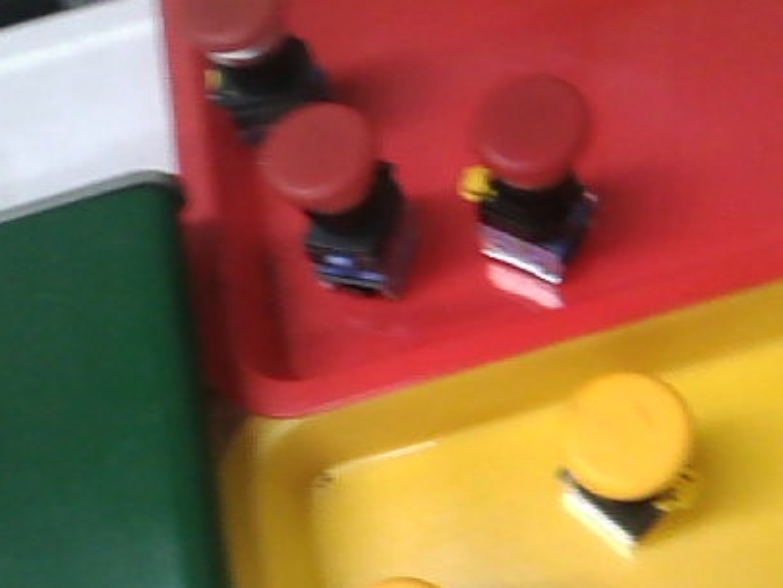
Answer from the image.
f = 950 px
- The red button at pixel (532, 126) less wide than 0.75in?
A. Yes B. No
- B
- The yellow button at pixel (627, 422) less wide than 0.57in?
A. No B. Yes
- A
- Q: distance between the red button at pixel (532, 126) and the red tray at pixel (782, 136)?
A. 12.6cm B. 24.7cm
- A
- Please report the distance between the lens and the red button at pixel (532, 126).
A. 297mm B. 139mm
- A
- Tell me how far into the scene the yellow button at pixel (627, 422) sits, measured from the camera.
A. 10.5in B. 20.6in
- A
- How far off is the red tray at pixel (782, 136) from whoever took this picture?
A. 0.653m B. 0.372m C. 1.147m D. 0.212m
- B
